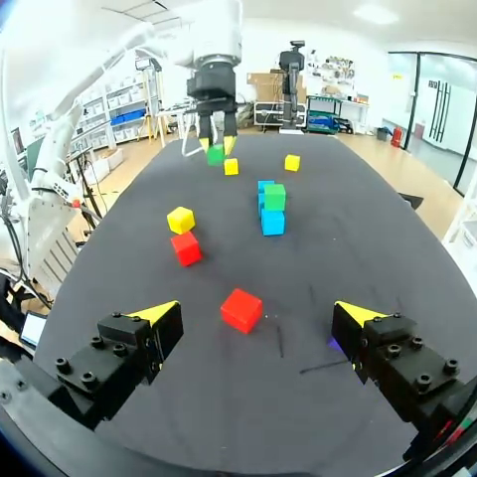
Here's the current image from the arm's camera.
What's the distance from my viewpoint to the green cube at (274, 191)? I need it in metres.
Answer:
Approximately 0.301 m.
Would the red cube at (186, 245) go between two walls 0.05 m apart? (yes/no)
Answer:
Yes
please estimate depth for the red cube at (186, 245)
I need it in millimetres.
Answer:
Roughly 254 mm.
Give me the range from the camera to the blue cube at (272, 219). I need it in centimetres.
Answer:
About 30.3 cm from the camera.
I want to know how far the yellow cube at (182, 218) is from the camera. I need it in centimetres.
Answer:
It's roughly 29.9 cm from the lens.
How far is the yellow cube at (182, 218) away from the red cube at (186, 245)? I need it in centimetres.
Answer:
It comes to 6.4 cm.
